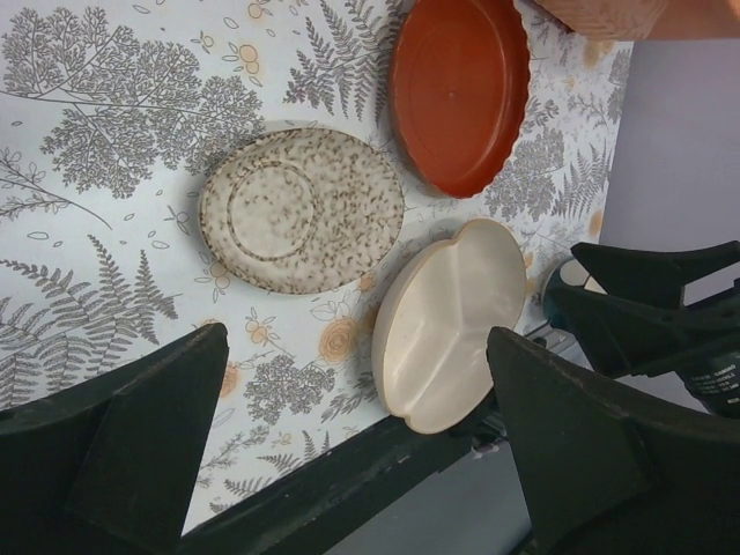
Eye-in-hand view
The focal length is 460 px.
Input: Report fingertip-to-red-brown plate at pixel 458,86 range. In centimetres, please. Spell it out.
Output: Thirty-one centimetres.
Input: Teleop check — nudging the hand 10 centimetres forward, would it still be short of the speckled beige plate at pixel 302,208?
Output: Yep.
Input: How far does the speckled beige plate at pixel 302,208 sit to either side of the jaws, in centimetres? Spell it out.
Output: Left by four centimetres.
